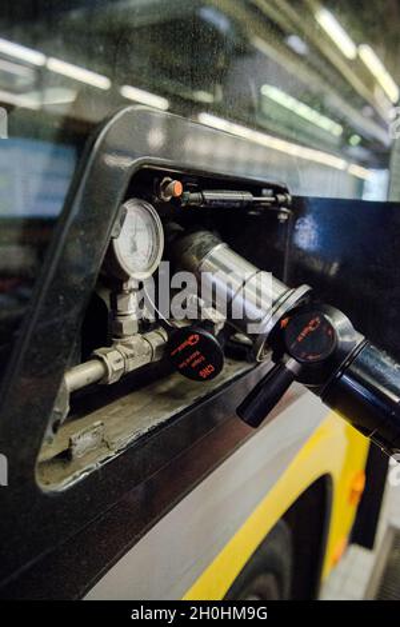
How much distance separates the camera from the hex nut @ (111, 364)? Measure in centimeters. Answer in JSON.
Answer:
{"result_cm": 44.7}
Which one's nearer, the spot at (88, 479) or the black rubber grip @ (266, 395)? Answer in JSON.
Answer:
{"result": "spot at (88, 479)"}
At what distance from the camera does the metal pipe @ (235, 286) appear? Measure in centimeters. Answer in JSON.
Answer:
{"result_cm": 50.7}
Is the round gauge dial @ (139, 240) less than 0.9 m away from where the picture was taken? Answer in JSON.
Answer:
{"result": true}
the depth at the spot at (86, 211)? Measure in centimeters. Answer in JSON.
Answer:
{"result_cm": 37.3}
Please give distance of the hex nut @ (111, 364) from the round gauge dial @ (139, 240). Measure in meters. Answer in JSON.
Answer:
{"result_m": 0.106}
